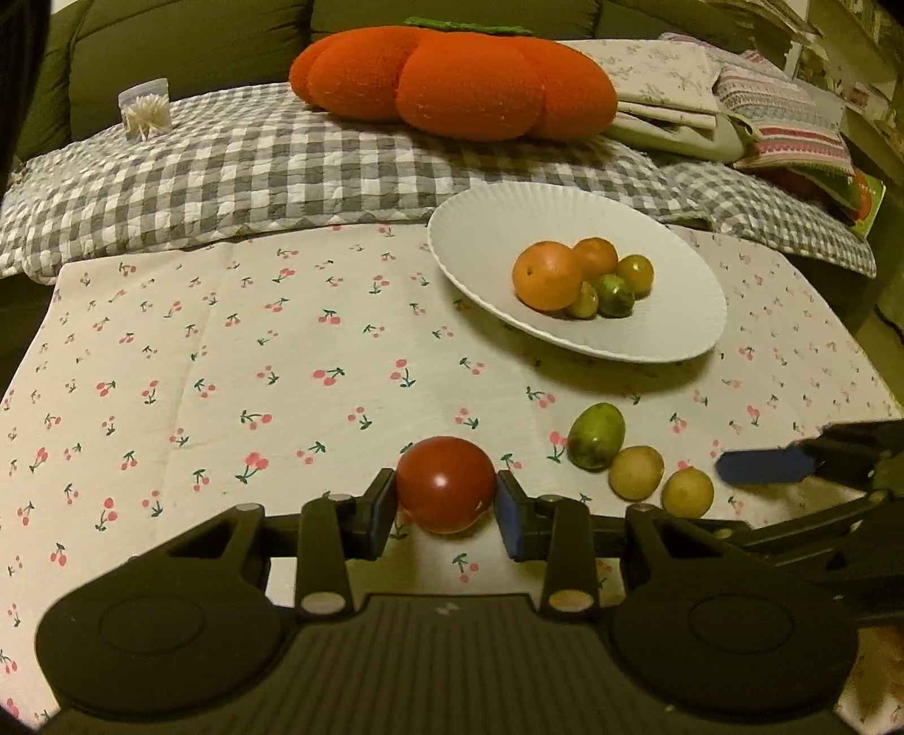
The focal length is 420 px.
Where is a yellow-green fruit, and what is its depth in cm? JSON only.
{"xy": [689, 493], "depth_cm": 16.8}
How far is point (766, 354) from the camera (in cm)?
27.0
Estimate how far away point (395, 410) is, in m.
0.211
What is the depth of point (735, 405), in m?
0.232
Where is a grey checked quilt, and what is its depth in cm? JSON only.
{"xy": [249, 161], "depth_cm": 29.8}
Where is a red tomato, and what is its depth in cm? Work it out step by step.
Pixel: (444, 478)
Edges: (412, 446), (478, 517)
Apparent size = √((478 − 412)² + (517 − 446)²) = 97 px
Real size ≈ 3.4 cm
Distance = focal length × real size ÷ apparent size = 420 × 3.4 ÷ 97 = 14.7 cm
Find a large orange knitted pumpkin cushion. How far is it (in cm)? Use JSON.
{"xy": [478, 87], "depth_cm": 28.3}
